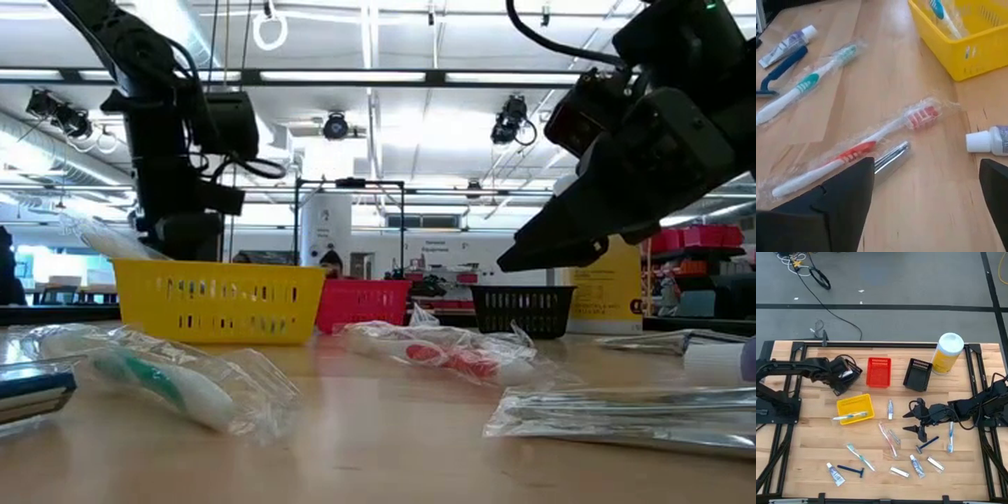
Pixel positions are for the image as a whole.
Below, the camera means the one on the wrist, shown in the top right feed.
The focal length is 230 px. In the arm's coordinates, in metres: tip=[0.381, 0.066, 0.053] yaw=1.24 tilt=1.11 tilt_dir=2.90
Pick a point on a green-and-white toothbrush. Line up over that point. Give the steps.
Green-and-white toothbrush: at (800, 91)
Spot straight below the gripper: (942, 218)
Error right in the image ≈ -0.160 m
Error up in the image ≈ 0.160 m
Image right, in the arm's axes = (cos(yaw), sin(yaw)) = (cos(1.24), sin(1.24)) = (0.325, 0.946)
Image up, in the arm's axes = (-sin(yaw), cos(yaw)) = (-0.946, 0.325)
Move = error right · image right + error up · image up = -0.160 · (0.325, 0.946) + 0.160 · (-0.946, 0.325) = (-0.203, -0.099) m
Target = tip + move = (0.381, 0.066) + (-0.203, -0.099) = (0.178, -0.033) m
Distance to move = √((-0.203)² + (-0.099)²) = 0.226 m
Lined up to begin with (within 0.02 m)? 0.226 ≥ 0.02, so no
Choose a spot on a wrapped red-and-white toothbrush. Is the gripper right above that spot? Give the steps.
Wrapped red-and-white toothbrush: at (852, 151)
Spot straight below the gripper: (942, 218)
Error right in the image ≈ -0.076 m
Error up in the image ≈ 0.063 m
Image right, in the arm's axes = (cos(yaw), sin(yaw)) = (cos(1.24), sin(1.24)) = (0.325, 0.946)
Image up, in the arm's axes = (-sin(yaw), cos(yaw)) = (-0.946, 0.325)
Move = error right · image right + error up · image up = -0.076 · (0.325, 0.946) + 0.063 · (-0.946, 0.325) = (-0.084, -0.051) m
Target = tip + move = (0.381, 0.066) + (-0.084, -0.051) = (0.297, 0.015) m
Distance to move = √((-0.084)² + (-0.051)²) = 0.098 m
Lined up (within 0.02 m)? 0.098 ≥ 0.02, so no
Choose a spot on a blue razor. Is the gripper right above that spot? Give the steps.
Blue razor: at (776, 73)
Spot straight below the gripper: (942, 218)
Error right in the image ≈ -0.202 m
Error up in the image ≈ 0.195 m
Image right, in the arm's axes = (cos(yaw), sin(yaw)) = (cos(1.24), sin(1.24)) = (0.325, 0.946)
Image up, in the arm's axes = (-sin(yaw), cos(yaw)) = (-0.946, 0.325)
Move = error right · image right + error up · image up = -0.202 · (0.325, 0.946) + 0.195 · (-0.946, 0.325) = (-0.250, -0.128) m
Target = tip + move = (0.381, 0.066) + (-0.250, -0.128) = (0.131, -0.062) m
Distance to move = √((-0.250)² + (-0.128)²) = 0.281 m
Lined up (within 0.02 m)? 0.281 ≥ 0.02, so no
